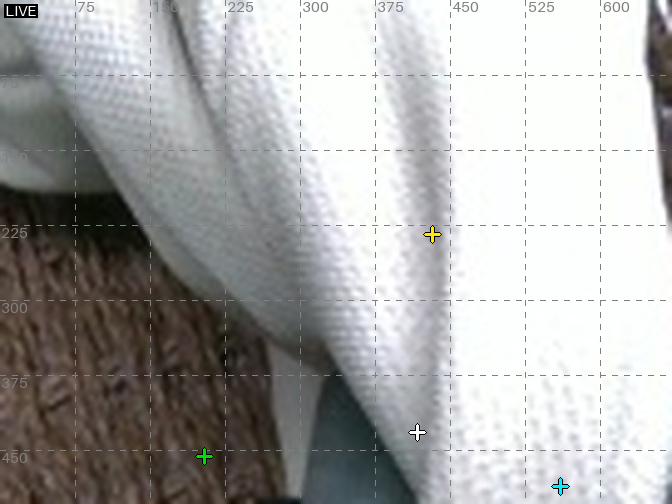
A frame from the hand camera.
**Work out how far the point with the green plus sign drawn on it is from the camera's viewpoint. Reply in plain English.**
I'd estimate 18.3 centimetres.

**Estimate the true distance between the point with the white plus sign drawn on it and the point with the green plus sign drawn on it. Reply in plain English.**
10.7 centimetres or so.

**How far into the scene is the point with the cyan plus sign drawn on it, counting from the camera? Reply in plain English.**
The camera is 7.4 centimetres from the point with the cyan plus sign drawn on it.

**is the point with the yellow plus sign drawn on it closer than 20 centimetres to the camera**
Yes.

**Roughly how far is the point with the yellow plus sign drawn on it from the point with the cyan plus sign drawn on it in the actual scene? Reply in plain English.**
The distance is about 2.2 centimetres.

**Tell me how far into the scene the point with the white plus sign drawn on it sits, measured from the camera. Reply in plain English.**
8.2 centimetres from the camera.

